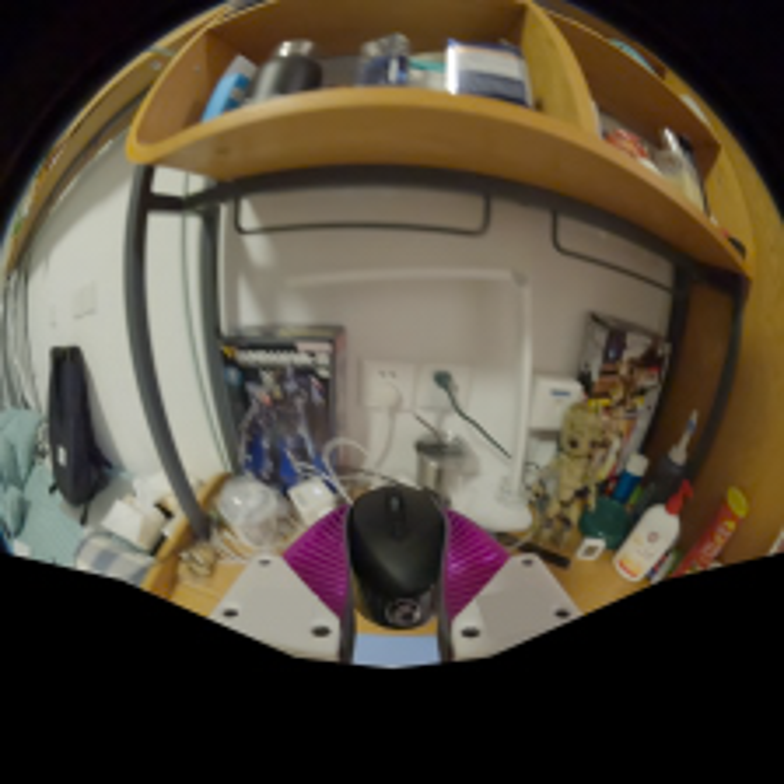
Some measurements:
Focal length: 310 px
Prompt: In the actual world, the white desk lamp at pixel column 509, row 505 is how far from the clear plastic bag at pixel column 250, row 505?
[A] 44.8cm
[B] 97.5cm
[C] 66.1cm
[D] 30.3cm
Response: [A]

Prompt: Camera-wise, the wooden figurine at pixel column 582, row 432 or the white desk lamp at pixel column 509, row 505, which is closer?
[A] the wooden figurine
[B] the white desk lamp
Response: [A]

